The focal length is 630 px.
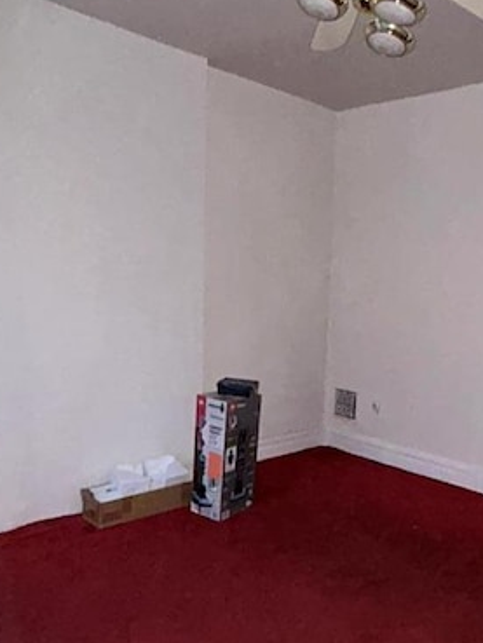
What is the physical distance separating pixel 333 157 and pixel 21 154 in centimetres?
242

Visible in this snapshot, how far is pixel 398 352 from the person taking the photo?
449 centimetres

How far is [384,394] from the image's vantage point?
4587 millimetres

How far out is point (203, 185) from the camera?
4033 millimetres

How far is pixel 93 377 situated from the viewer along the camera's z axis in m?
3.64

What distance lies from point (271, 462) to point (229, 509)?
3.41 ft

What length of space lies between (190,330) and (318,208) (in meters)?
1.51

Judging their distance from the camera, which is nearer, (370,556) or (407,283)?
(370,556)

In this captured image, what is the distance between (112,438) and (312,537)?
1.31 meters

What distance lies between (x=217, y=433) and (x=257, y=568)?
0.85 metres

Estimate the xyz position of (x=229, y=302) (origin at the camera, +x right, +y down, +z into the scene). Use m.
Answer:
(-0.05, -0.10, 4.35)

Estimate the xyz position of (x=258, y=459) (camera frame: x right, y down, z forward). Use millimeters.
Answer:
(154, 1051, 4618)

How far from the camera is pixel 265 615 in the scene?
253cm

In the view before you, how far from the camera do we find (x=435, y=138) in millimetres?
4228

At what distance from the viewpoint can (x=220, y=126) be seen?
4.21 m

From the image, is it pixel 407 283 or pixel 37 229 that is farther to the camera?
pixel 407 283

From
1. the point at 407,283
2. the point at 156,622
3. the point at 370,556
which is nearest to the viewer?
the point at 156,622

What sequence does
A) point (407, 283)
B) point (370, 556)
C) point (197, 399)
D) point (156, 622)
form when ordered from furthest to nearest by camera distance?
point (407, 283)
point (197, 399)
point (370, 556)
point (156, 622)

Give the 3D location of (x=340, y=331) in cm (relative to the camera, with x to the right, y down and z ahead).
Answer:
(81, 11, 490)

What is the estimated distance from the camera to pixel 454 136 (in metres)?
4.11

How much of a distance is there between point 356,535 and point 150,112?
104 inches

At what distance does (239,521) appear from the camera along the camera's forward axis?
3.51 m
